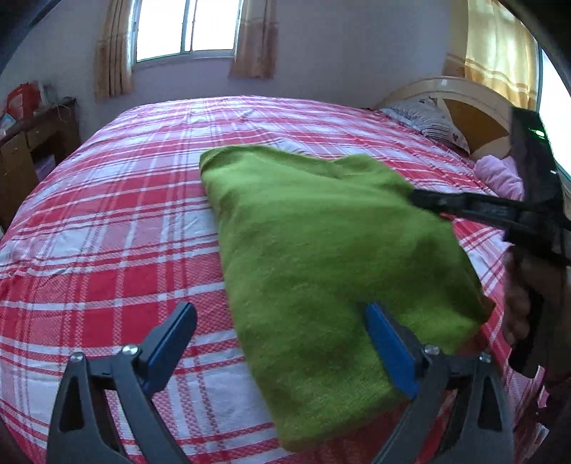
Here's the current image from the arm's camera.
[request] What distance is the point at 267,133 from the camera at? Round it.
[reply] Around 42cm
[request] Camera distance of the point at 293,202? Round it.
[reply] Around 15cm
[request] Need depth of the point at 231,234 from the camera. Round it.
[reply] Around 15cm
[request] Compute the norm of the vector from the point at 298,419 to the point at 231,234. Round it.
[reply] Around 12cm
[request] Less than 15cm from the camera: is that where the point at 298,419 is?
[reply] Yes
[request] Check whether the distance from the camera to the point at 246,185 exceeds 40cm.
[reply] No
